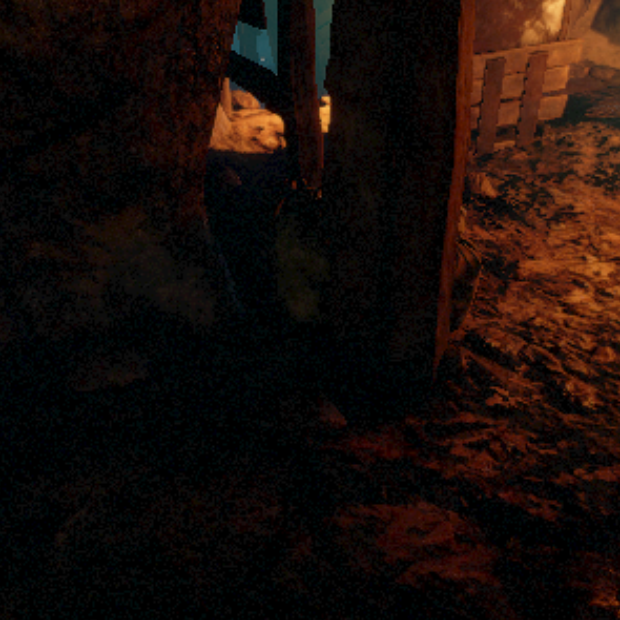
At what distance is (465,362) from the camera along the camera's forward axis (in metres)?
3.29

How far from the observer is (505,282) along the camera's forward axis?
421 centimetres

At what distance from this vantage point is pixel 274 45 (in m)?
18.0

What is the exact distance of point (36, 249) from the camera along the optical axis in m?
3.38

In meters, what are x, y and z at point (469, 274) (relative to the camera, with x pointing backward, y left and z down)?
(-3.42, -0.74, -0.19)

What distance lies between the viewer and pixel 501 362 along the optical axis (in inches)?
134

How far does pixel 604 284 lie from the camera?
4201 millimetres

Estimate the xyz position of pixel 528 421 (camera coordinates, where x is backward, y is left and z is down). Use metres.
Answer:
(-3.13, -0.91, 0.47)

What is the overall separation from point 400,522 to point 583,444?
90 cm

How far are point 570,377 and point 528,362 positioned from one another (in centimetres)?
19

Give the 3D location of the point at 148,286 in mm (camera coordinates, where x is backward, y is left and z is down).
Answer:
(-3662, 920, -136)

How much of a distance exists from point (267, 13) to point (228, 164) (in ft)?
44.3

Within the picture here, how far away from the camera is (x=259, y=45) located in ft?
80.2

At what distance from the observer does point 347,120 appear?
2748 millimetres

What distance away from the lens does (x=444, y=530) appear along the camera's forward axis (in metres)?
2.64

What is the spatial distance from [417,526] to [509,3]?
4.38 metres
